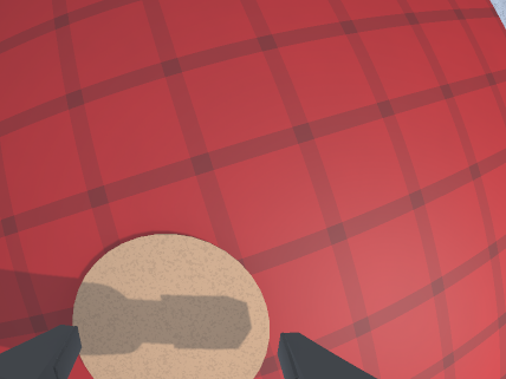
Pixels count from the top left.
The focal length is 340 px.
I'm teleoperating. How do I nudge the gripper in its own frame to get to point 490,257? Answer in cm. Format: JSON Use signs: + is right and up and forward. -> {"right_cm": 20.8, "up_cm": 0.9, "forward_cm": 3.6}
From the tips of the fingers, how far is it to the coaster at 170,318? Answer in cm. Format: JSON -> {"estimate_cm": 2.6}
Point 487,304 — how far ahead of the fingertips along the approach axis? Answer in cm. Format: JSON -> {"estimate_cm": 2.5}
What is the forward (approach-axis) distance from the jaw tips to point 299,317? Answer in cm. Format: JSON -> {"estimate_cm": 2.9}
